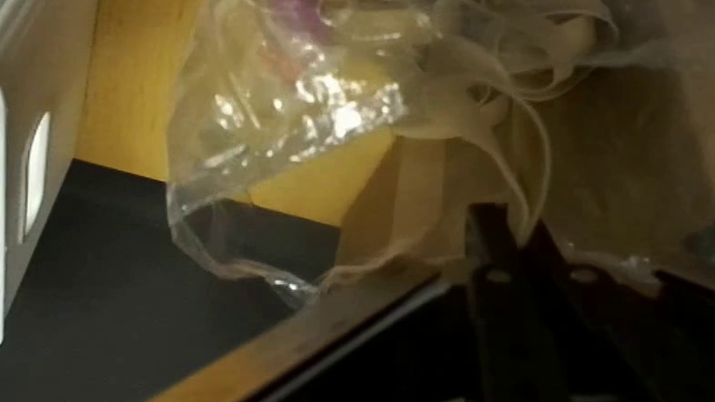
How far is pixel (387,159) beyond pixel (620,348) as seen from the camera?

39.3 cm

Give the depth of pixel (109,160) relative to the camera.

53.3 cm

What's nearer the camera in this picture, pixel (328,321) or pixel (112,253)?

pixel (328,321)

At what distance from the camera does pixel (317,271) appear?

57.8 cm

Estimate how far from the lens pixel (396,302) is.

11.7 cm

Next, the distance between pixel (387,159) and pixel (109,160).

22.0 cm

